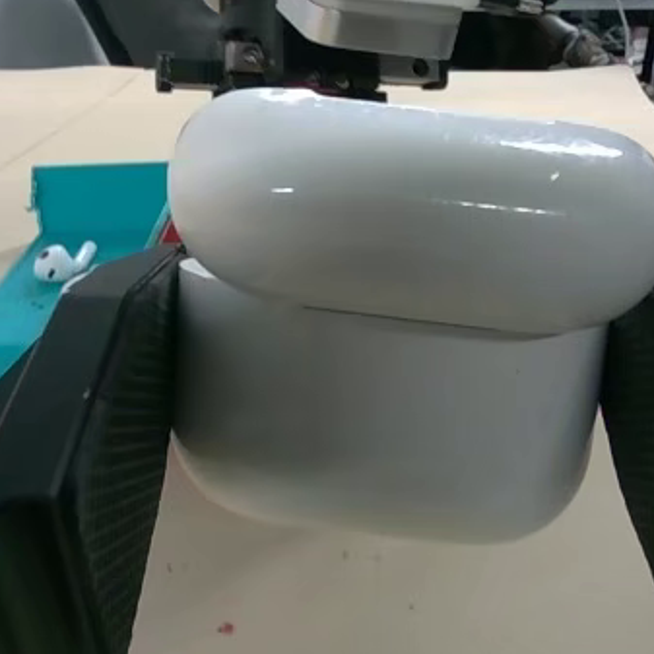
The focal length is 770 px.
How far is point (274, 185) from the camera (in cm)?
7.4
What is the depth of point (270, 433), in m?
0.08
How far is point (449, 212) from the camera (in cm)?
7.2
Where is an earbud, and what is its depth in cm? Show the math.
Location: (55, 264)
Edges: (33, 266), (93, 260)
Span in pixels = √((93 − 33)² + (266 − 260)²) = 60 px
Physical span ≈ 2.5 cm
Depth = focal length × physical span / span in pixels = 770 × 2.5 / 60 = 32.1 cm
